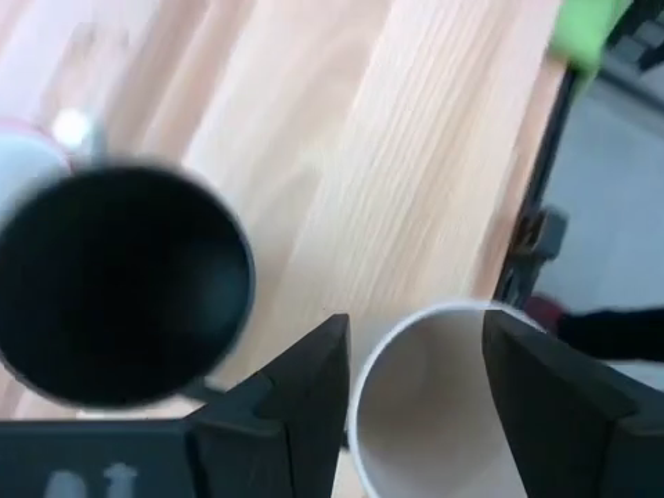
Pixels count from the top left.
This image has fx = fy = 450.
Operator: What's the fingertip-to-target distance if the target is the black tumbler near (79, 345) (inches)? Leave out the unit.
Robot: 4.4
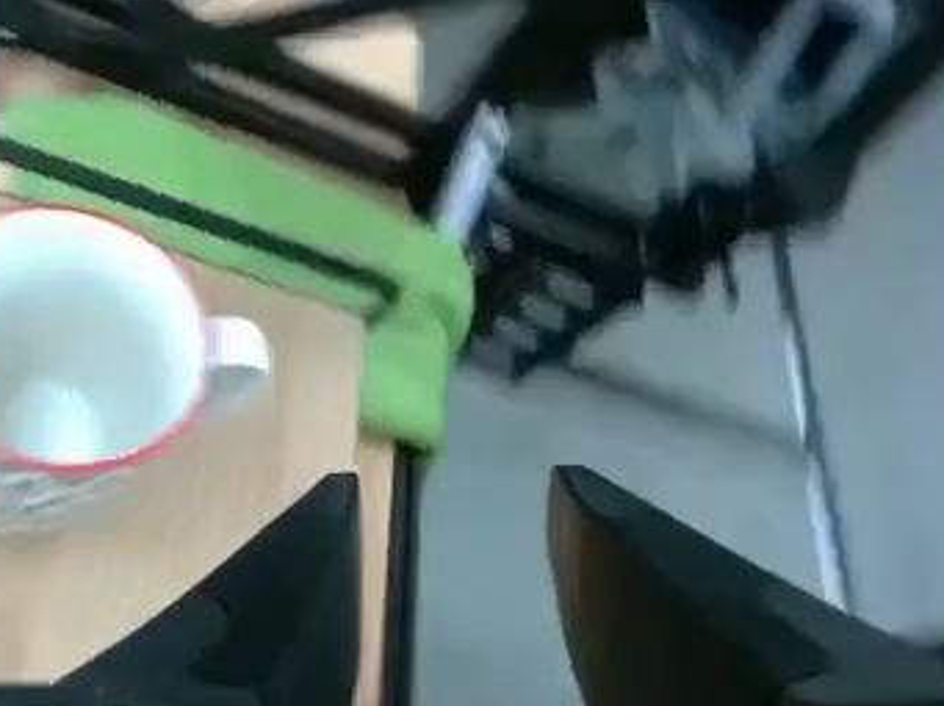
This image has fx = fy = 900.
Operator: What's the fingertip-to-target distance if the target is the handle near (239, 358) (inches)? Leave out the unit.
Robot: 7.8
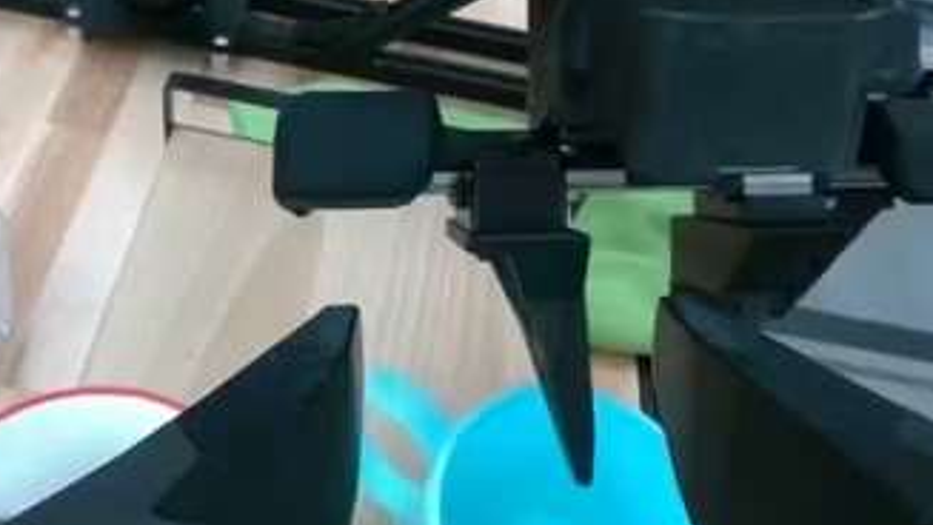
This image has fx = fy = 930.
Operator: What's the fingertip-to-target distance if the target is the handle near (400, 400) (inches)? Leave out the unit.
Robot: 10.6
